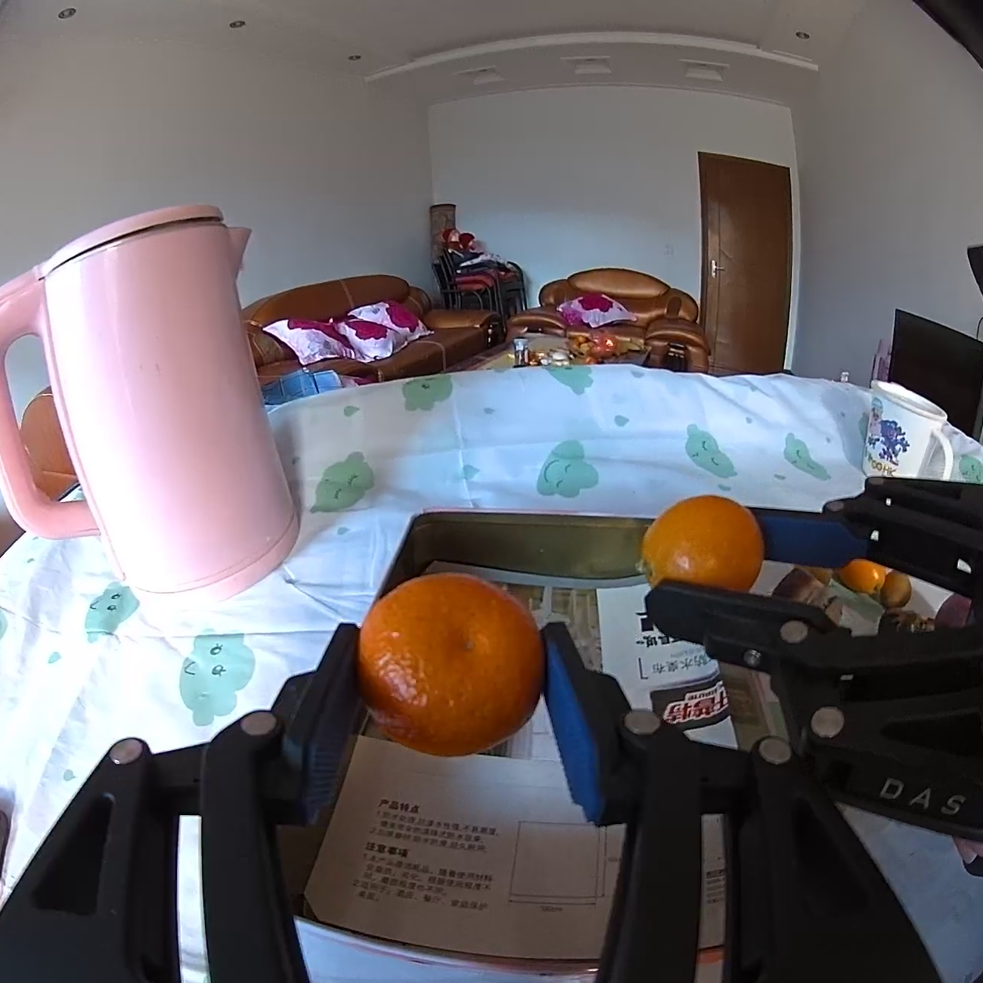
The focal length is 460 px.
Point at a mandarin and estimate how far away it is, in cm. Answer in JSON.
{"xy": [451, 664], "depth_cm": 9.5}
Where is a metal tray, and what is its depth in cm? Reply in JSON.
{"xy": [525, 539], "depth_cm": 24.0}
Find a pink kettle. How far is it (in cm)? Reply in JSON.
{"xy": [162, 401], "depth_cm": 20.7}
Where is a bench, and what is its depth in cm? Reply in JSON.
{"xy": [87, 666], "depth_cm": 20.0}
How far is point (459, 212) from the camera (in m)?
3.842
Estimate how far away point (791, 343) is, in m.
3.164
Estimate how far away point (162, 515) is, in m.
0.227
